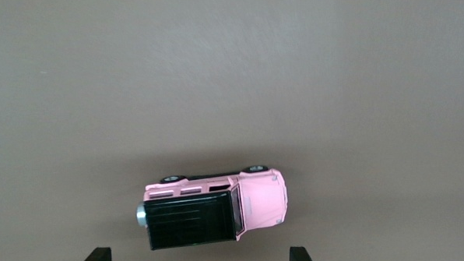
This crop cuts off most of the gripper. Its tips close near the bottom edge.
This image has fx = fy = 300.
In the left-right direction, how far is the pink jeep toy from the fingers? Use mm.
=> 12 mm to the left
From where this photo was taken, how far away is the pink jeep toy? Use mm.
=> around 244 mm
